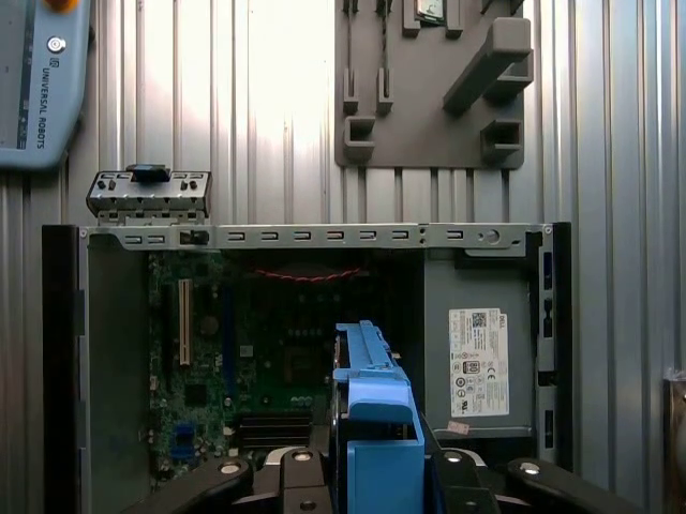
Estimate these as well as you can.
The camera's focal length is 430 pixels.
(1) If the robot picked up the round button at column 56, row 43, would it need to carry it left or right to reach the white label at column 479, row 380?
Solution: right
(2) Would the white label be too wide for fingers opened to 6.8 centimetres? True or false?
Solution: False.
(3) Direction check: does moving the round button to the grey holder plate at column 475, row 58 mean going left or right in the image?
Solution: right
(4) For the white label to reach the round button, which vertical direction in the image does it need to move?
Solution: up
